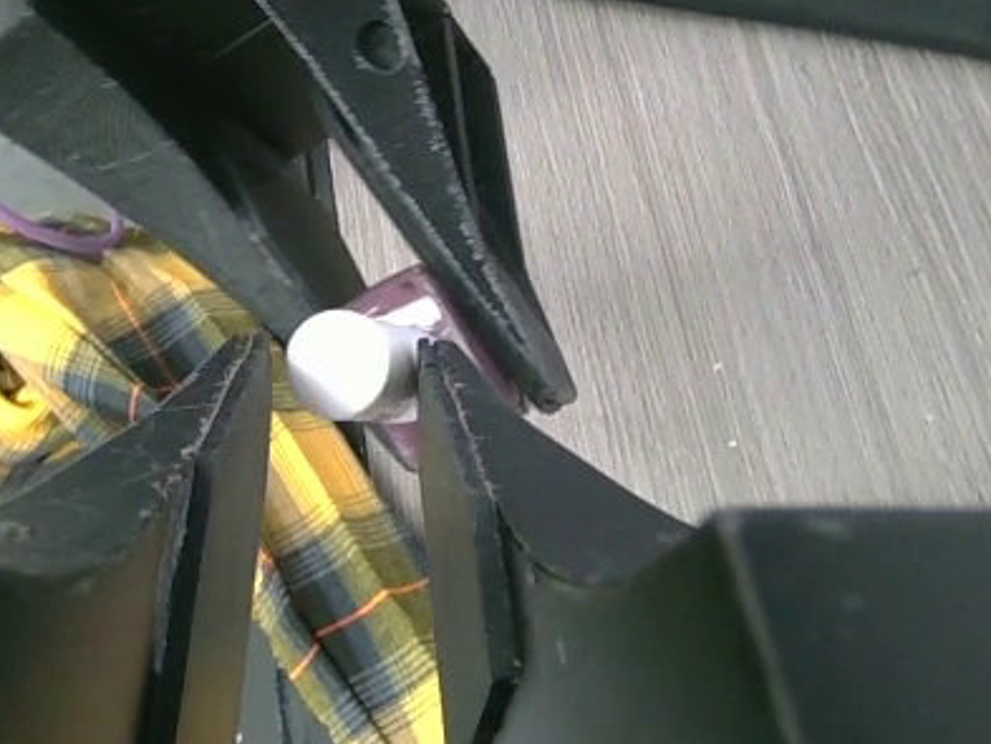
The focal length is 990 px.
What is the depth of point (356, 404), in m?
0.14
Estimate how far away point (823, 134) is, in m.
0.45
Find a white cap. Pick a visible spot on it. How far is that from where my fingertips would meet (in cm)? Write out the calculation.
Where the fingertips would meet: at (338, 358), depth ~ 14.9 cm
White cap: at (349, 364), depth ~ 13.9 cm
Ahead = object depth - fingertip depth = 13.9 - 14.9 = -1.0 cm
Right of the fingertips ~ 0.2 cm
Down from the fingertips ~ 0.0 cm
Total distance = sqrt(ahead**2 + right**2 + down**2) = sqrt((-1.0)**2 + 0.2**2 + 0.0**2) = 1.0 cm
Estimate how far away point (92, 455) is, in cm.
9.5
